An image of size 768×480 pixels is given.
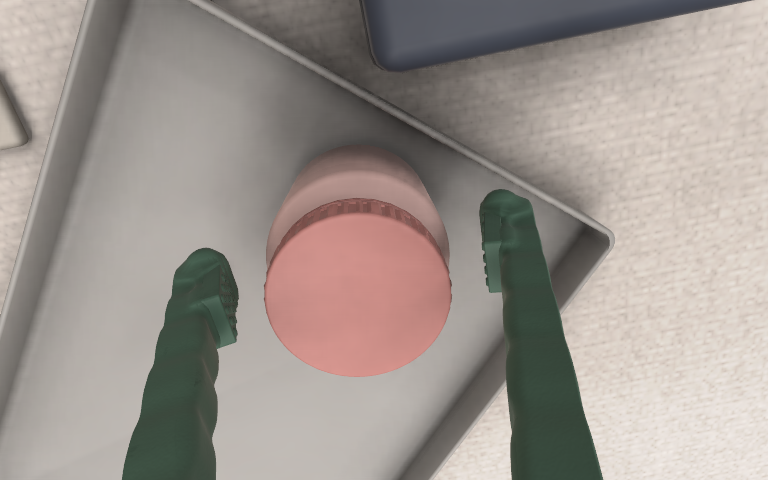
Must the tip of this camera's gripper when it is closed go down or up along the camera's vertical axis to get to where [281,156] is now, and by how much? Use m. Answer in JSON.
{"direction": "up", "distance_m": 0.043}

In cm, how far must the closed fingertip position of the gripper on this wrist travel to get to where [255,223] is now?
7.4

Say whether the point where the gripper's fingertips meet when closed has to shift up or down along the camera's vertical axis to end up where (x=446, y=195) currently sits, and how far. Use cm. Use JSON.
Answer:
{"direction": "up", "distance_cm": 2.5}

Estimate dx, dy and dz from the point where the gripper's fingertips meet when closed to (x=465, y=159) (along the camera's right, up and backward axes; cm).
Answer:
(5.1, 4.2, -4.3)

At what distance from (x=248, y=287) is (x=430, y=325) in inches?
5.01

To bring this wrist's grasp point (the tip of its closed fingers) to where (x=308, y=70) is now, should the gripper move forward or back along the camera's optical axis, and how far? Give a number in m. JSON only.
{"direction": "forward", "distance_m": 0.024}

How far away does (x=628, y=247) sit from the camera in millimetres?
243

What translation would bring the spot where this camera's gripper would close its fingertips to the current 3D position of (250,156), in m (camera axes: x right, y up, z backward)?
(-0.053, 0.042, -0.037)

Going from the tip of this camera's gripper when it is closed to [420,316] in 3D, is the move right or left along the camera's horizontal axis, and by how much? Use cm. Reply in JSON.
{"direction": "right", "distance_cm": 2.3}

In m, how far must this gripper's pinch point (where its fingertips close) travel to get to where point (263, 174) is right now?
0.071

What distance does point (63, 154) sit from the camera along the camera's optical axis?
18.7cm

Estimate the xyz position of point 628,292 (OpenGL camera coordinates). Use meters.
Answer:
(0.141, -0.030, -0.254)

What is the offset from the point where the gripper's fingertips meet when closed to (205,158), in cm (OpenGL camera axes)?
(-7.4, 4.1, -3.6)

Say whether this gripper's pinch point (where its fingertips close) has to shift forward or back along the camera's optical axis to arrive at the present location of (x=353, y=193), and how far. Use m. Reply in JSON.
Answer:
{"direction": "back", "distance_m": 0.025}

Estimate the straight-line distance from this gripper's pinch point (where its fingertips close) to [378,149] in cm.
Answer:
5.2

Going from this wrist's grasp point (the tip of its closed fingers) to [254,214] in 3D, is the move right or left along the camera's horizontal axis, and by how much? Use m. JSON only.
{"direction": "left", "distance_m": 0.054}

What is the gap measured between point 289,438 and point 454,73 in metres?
0.233

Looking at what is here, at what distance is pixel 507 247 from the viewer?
0.429 feet

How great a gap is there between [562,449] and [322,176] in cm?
11.6

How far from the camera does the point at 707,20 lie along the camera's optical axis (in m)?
0.201
